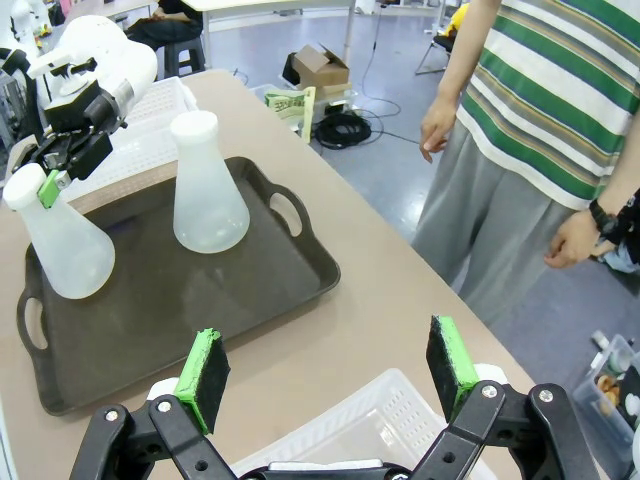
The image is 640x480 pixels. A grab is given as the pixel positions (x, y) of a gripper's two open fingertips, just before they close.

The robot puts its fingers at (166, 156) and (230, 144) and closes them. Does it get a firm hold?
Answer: Yes

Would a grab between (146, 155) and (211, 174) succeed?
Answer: No

